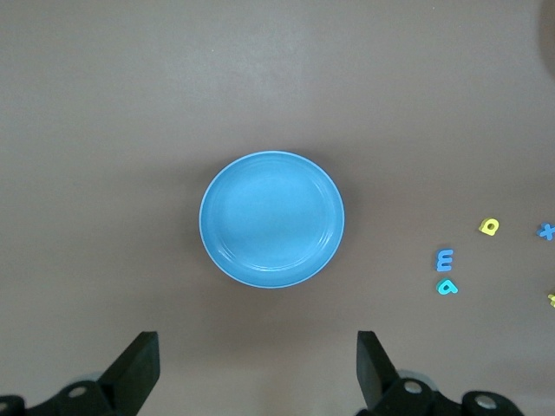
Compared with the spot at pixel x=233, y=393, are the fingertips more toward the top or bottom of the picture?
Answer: top
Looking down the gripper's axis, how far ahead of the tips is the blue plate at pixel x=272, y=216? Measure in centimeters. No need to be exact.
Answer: 31 centimetres
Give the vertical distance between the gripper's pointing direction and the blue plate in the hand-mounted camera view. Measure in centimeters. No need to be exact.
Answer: 3 centimetres up
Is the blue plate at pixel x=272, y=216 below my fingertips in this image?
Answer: no
